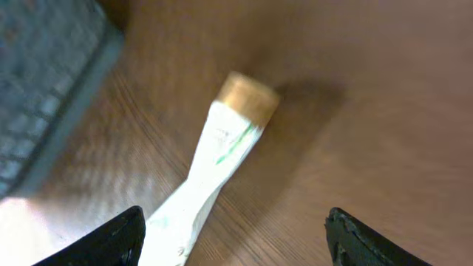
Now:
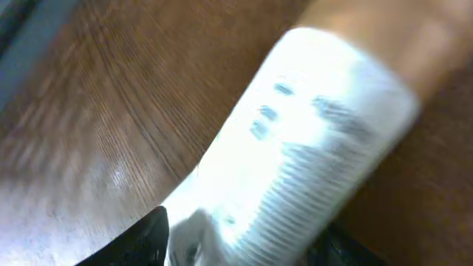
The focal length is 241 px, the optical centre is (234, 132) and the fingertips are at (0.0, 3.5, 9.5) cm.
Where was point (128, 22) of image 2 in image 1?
[145, 86]
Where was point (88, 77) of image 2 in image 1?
[122, 123]
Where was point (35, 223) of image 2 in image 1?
[99, 217]
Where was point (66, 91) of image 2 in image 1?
[108, 133]
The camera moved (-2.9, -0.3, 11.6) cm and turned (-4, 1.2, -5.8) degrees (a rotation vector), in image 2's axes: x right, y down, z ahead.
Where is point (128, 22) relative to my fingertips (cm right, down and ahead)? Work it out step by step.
Same point in image 1: (145, 86)
Lens distortion: small
Without the rotation = (145, 86) rotated by (4, -1.2, 5.8) degrees = (144, 59)
Disparity in y = 59 - 22 = 37 px
Pixels from centre = 59 - 132 = -73 px
Depth = (focal length * move down - pixels from centre * move ahead) / disparity = (241 * (-0.3) - (-73) * 11.6) / 37 = (-72.3 - (-846.8)) / 37 = 774.5 / 37 = 20.9 cm
Right of the camera = (x - centre x) * depth / focal length = (128 - 234) * 20.9 / 241 = -9.2 cm
Down from the camera = (y - centre y) * depth / focal length = (22 - 132) * 20.9 / 241 = -9.5 cm
From the fingertips = (right, down, depth) - fingertips = (-9.2, -9.5, 20.9) - (0.0, 3.5, 9.5) = (-9.2, -13.0, 11.4) cm
Between the fingers? no
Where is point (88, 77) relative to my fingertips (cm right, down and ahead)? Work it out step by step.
Same point in image 1: (122, 123)
Lens distortion: small, but there's too little parallax to triangulate reliably
Estimated depth ≈ 21.1 cm
Right of the camera = (x - centre x) * depth / focal length = (88 - 234) * 21.1 / 241 = -12.8 cm
Down from the camera = (y - centre y) * depth / focal length = (77 - 132) * 21.1 / 241 = -4.8 cm
From the fingertips = (right, down, depth) - fingertips = (-12.8, -4.8, 21.1) - (0.0, 3.5, 9.5) = (-12.8, -8.3, 11.6) cm
Between the fingers? no
